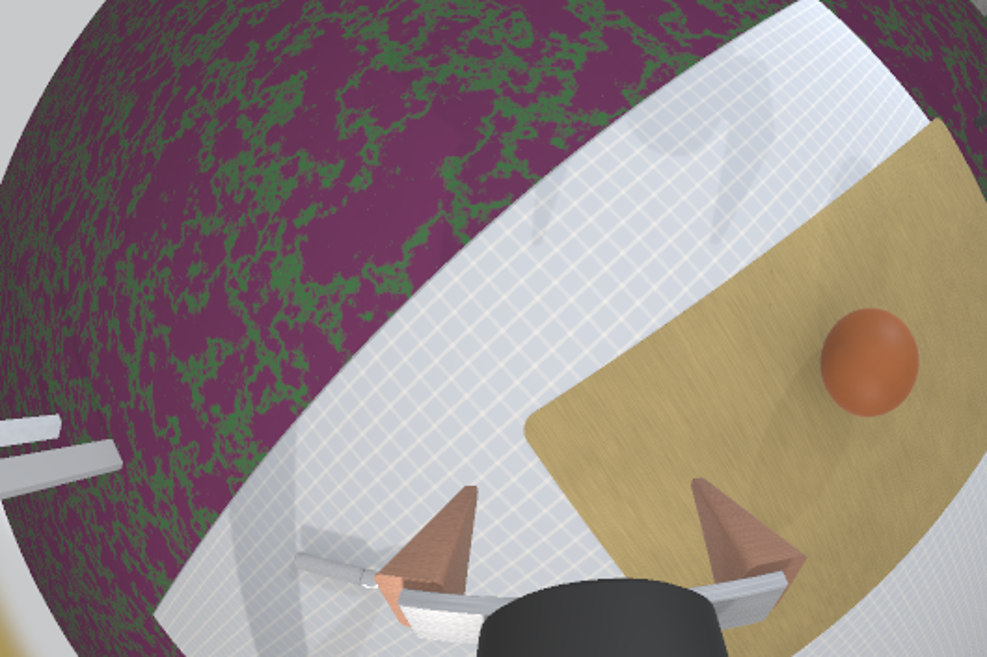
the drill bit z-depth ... 19cm
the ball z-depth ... 15cm
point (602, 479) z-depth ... 20cm
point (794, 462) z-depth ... 19cm
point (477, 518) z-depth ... 20cm
